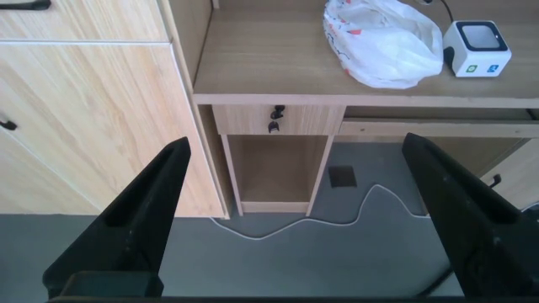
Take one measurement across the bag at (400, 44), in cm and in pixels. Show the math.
Real size ≈ 24.5 cm
Endpoints: (329, 44), (441, 44)
Apparent size = 441 - 329 = 112 px
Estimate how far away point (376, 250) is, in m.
1.08
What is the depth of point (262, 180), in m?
1.08
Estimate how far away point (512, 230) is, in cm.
8.0
